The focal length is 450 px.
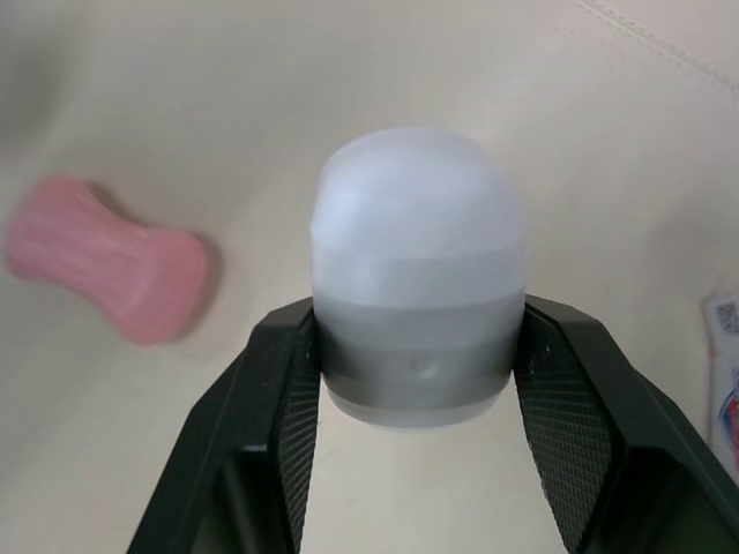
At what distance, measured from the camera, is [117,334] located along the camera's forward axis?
0.642ft

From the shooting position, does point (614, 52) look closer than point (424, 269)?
No

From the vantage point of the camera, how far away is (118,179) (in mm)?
211

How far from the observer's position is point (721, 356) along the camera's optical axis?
12.2 cm

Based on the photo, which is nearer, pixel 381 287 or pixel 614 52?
pixel 381 287

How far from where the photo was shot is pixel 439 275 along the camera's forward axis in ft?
0.250

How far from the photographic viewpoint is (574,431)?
0.067 meters

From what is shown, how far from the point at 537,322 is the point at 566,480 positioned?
0.083 ft

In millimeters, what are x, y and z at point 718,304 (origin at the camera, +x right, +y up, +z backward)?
(97, -7, -124)

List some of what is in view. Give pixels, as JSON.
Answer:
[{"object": "printed soap pack", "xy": [724, 359]}]

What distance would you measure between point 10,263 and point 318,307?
217mm

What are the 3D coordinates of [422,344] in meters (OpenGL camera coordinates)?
(0.009, -0.011, -0.078)

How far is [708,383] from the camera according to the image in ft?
0.400

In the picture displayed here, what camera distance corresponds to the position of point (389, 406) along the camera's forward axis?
8.3 centimetres

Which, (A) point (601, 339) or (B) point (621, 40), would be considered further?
(B) point (621, 40)

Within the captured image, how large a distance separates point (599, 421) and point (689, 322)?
0.087 m

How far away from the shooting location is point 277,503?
0.062 metres
